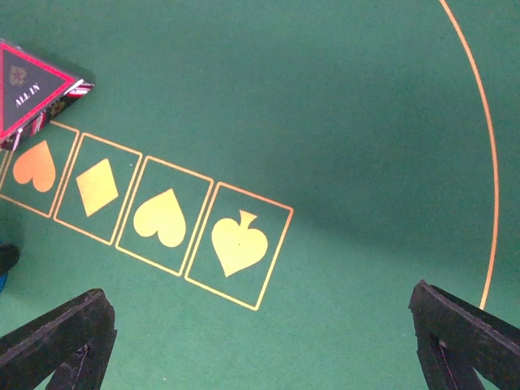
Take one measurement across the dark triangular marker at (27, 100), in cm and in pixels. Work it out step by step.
True size ≈ 5.8 cm
Edges: (4, 148), (47, 62)
Size in the image = √((47 − 4)² + (148 − 62)²) = 96 px
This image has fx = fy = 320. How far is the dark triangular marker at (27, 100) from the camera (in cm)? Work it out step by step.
Depth = focal length × true size ÷ size in the image = 320 × 5.8 ÷ 96 = 19.3 cm
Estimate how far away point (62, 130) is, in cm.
19.1
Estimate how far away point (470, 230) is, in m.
0.144
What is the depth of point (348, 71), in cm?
15.9
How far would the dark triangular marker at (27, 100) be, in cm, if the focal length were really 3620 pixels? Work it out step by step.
Depth = focal length × true size ÷ size in the image = 3620 × 5.8 ÷ 96 = 218.7 cm
